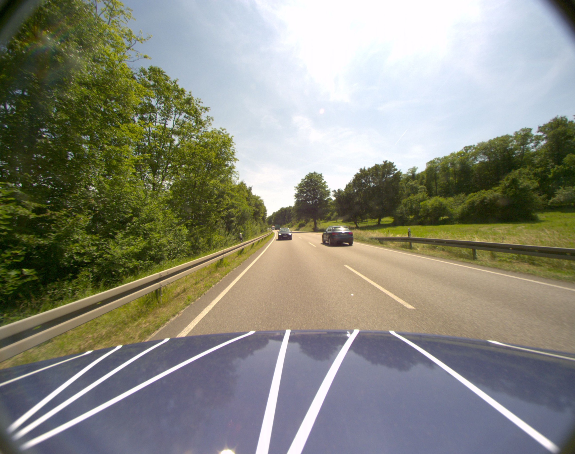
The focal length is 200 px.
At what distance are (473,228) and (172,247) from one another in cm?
3878

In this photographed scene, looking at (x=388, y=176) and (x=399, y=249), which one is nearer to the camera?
(x=399, y=249)

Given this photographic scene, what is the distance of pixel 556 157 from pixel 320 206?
6919cm

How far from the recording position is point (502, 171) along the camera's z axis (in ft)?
241

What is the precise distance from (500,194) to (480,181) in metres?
56.1

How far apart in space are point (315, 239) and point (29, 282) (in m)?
21.9

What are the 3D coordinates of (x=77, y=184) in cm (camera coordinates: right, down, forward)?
(-608, -129, 582)

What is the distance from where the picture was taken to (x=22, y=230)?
5.18 m

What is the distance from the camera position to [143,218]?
7008 mm

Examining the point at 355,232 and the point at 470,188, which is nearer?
the point at 355,232

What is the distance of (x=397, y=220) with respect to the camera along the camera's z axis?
49.6 m

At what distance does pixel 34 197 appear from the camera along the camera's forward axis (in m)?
4.77

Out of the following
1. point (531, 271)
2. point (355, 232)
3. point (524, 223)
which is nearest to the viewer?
point (531, 271)

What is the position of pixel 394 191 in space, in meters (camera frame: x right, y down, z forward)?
(27.85, -9.97, 53.25)

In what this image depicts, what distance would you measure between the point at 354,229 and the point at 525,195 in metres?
40.0

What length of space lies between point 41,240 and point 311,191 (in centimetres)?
6052

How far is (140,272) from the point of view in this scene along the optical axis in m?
7.00

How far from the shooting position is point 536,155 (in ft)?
200

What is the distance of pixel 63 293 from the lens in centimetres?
471

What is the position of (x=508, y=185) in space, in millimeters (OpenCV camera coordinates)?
(37168, -7442, 34162)

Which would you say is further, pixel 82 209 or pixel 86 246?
pixel 82 209

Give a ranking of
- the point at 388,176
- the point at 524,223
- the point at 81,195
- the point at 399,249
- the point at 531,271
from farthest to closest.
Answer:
the point at 388,176, the point at 524,223, the point at 399,249, the point at 531,271, the point at 81,195

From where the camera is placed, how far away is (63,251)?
4.79 metres
